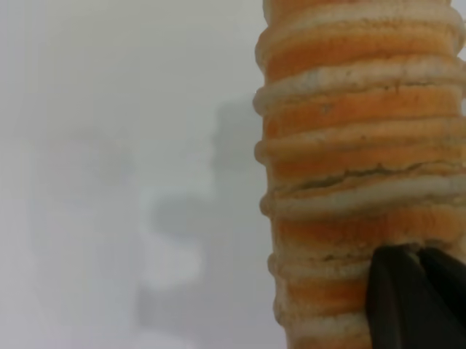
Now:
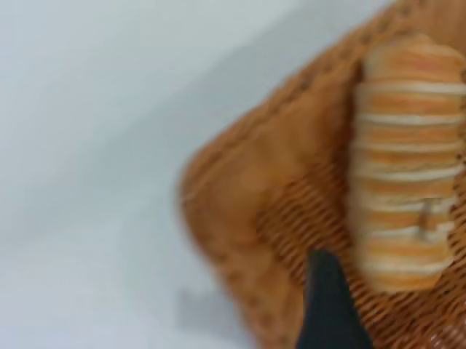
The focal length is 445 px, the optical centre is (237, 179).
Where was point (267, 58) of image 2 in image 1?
out of view
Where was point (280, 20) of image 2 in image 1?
out of view
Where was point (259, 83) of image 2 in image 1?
out of view
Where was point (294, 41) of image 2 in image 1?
out of view
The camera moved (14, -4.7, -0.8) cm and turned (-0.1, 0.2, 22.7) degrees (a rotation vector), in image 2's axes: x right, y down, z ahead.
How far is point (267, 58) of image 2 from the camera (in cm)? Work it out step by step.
In image 1: out of view, so can't triangulate
Estimated depth ≈ 33.7 cm
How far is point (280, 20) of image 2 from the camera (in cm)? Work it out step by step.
In image 1: out of view, so can't triangulate
Estimated depth ≈ 34.2 cm
